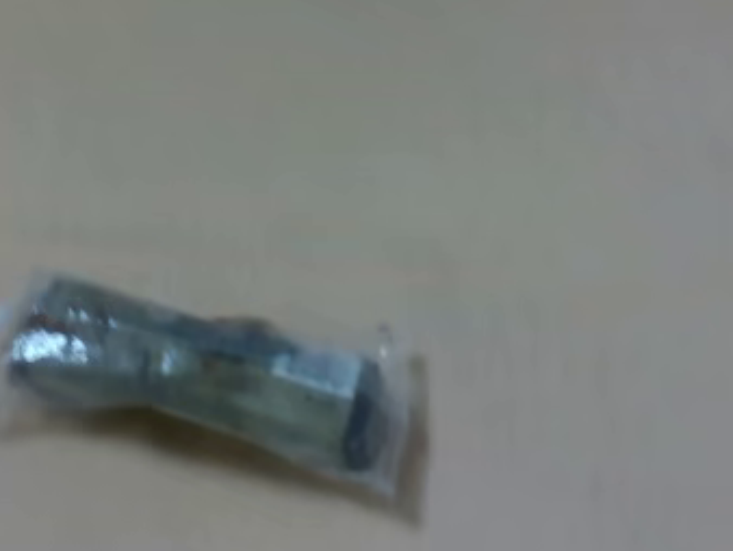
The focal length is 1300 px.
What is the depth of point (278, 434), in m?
0.38
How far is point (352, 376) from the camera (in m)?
0.39
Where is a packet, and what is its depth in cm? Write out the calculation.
Position in the image: (215, 378)
Endpoints: (6, 320), (406, 427)
Apparent size = sqrt((406 - 6)^2 + (427 - 320)^2) = 414 px
True size: about 12.5 cm
Depth = focal length * true size / apparent size = 1300 * 12.5 / 414 = 39.3 cm
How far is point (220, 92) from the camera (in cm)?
49.5
